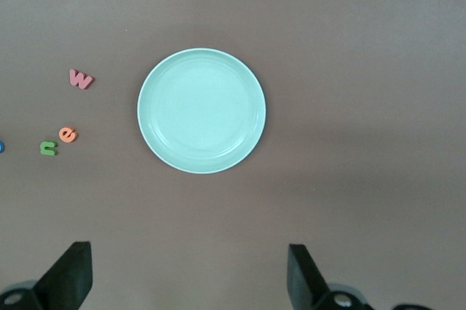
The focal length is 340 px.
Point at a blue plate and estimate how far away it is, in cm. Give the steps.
Position in the image: (201, 107)
Endpoints: (137, 110), (265, 110)
Apparent size = 265 - 137 = 128 px
True size ~ 19.8 cm
Distance from the camera = focal length * true size / apparent size = 340 * 19.8 / 128 = 52.6 cm
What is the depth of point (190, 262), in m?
0.61
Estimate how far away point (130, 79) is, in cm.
53.3
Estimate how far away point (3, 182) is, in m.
0.58
